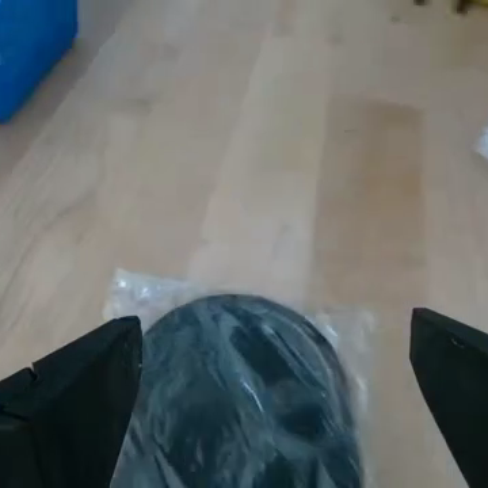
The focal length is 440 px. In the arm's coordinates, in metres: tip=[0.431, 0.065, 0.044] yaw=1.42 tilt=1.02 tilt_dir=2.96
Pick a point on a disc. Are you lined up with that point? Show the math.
Disc: at (243, 387)
Going straight down, the gripper lands at: (260, 380)
Offset right in the picture ≈ -0.006 m
Offset up in the picture ≈ -0.002 m
Picture right, in the arm's axes = (cos(yaw), sin(yaw)) = (cos(1.42), sin(1.42)) = (0.150, 0.989)
Picture up, in the arm's axes = (-sin(yaw), cos(yaw)) = (-0.989, 0.150)
Move = offset right × picture right + offset up × picture up = -0.006 × (0.150, 0.989) + (-0.002) × (-0.989, 0.150) = (0.001, -0.006) m
New position = tip + move = (0.431, 0.065) + (0.001, -0.006) = (0.432, 0.059) m
Length of the move = √(0.001² + (-0.006)²) = 0.006 m
Lined up (within 0.02 m)? 0.006 < 0.02, so yes
